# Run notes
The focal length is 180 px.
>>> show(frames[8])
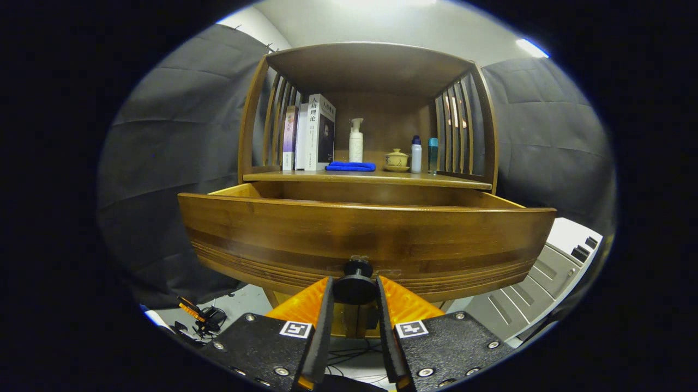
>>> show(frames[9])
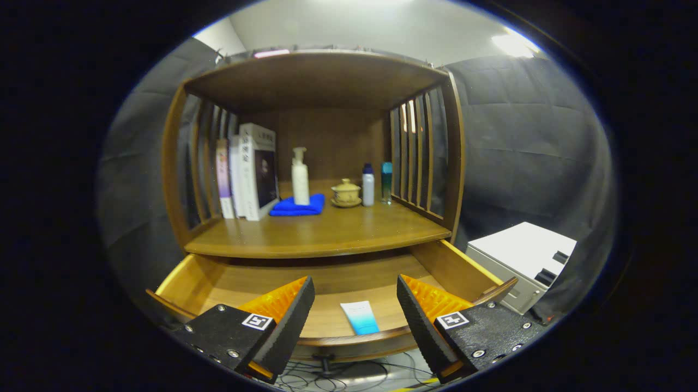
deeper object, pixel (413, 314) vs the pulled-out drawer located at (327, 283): The pulled-out drawer located at (327, 283).
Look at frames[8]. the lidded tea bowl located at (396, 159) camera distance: 52.1 centimeters.
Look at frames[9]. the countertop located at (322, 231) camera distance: 33.6 centimeters.
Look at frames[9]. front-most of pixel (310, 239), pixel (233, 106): Pixel (310, 239).
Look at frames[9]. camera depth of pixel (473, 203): 94.0 centimeters.
